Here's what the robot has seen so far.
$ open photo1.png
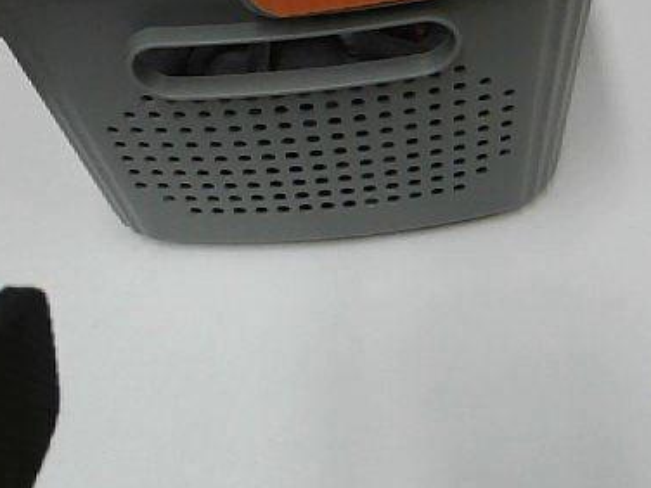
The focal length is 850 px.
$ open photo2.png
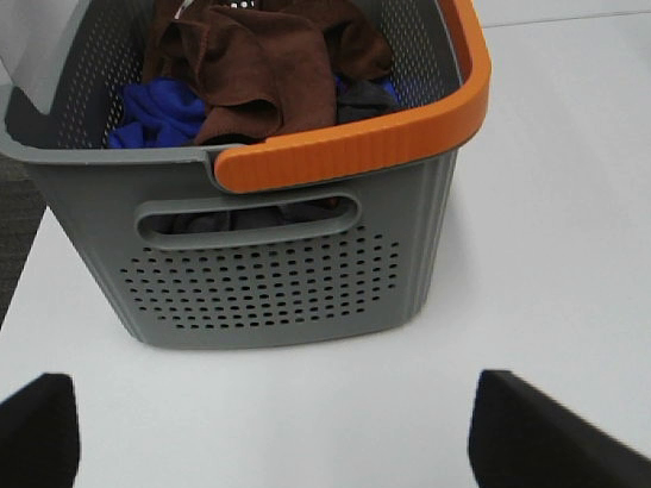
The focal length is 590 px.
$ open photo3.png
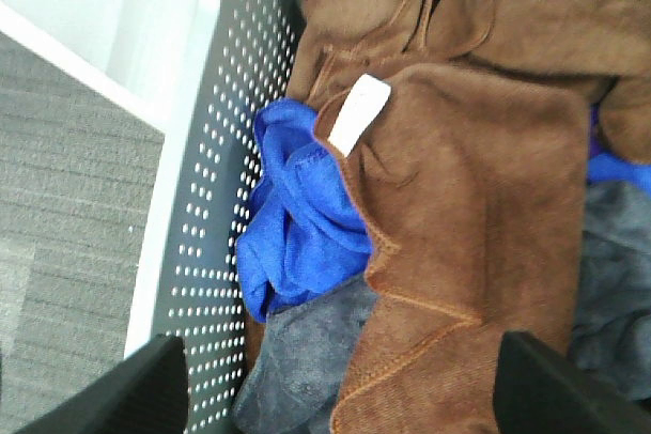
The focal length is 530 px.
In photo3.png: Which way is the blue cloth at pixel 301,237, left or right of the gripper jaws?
left
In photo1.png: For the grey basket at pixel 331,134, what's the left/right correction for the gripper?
left 9 mm
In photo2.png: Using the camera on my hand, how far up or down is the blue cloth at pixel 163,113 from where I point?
up 13 mm
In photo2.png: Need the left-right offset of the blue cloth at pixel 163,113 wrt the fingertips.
left 85 mm
